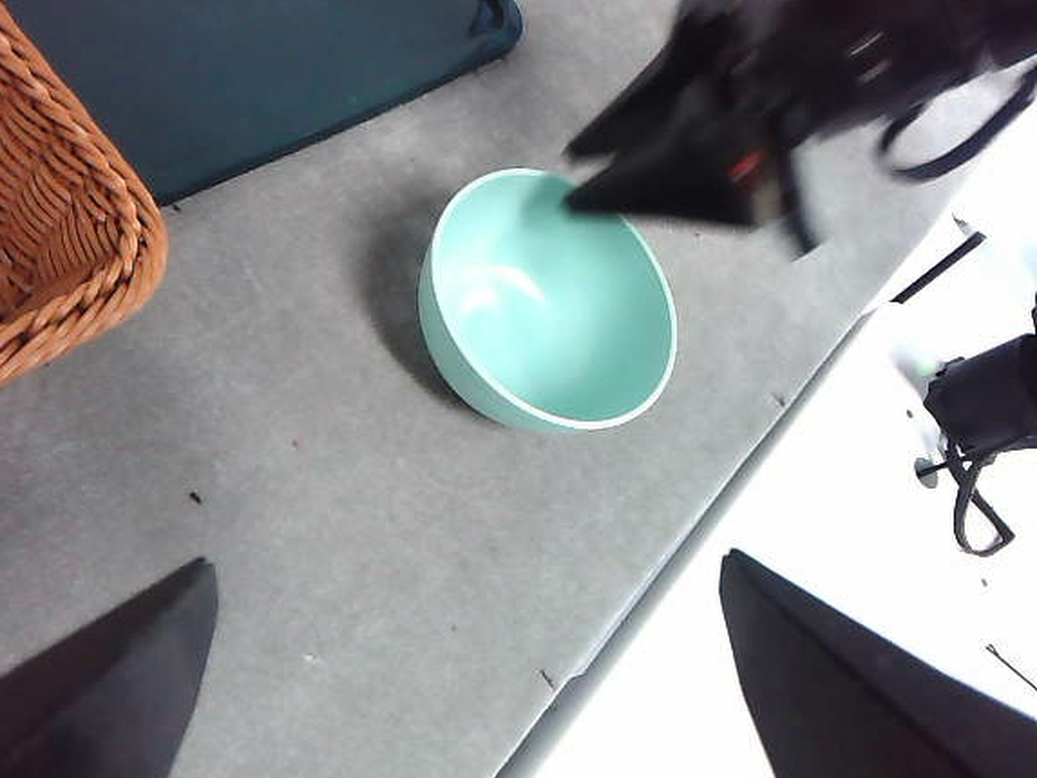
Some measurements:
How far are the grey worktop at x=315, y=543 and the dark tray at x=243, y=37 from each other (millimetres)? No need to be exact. roughly 236 mm
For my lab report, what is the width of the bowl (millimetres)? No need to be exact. roughly 116 mm
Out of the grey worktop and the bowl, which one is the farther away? the bowl
